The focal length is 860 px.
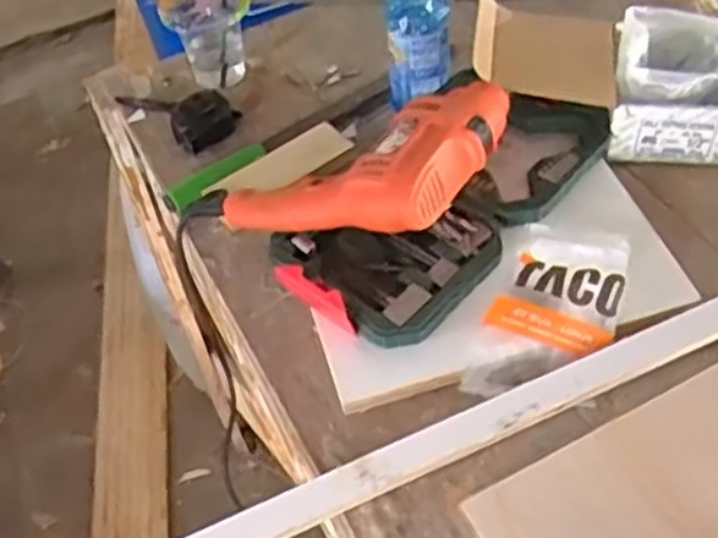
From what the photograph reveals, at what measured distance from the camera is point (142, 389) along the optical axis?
1.663m

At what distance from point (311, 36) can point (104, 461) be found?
941 millimetres

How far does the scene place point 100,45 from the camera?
248.4 centimetres

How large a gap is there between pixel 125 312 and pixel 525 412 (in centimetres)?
128.1

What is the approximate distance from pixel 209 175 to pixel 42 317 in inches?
41.23

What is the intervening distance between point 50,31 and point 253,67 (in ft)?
5.519

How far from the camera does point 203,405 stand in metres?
1.638

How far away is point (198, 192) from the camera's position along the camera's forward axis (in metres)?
0.828

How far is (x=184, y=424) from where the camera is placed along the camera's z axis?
5.285 ft

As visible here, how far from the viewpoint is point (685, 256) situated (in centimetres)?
73.3

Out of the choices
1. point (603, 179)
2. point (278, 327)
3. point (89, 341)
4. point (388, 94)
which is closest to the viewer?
point (278, 327)

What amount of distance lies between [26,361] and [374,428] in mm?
1213

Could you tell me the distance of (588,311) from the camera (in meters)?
0.677

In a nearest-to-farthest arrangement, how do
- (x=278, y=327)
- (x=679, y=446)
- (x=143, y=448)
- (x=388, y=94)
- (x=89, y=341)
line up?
1. (x=679, y=446)
2. (x=278, y=327)
3. (x=388, y=94)
4. (x=143, y=448)
5. (x=89, y=341)

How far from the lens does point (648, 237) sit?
0.760m

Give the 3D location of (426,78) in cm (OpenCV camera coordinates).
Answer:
(6.7, -18.8, 84.8)

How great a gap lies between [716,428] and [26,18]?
225.8 centimetres

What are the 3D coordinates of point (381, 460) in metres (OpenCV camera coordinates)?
(0.016, 0.140, 0.628)

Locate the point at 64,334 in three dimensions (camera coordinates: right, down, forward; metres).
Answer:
(-0.594, 0.132, 1.731)

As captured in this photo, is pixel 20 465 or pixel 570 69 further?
pixel 20 465

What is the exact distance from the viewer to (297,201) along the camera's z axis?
742 mm

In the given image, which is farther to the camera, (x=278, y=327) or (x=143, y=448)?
(x=143, y=448)
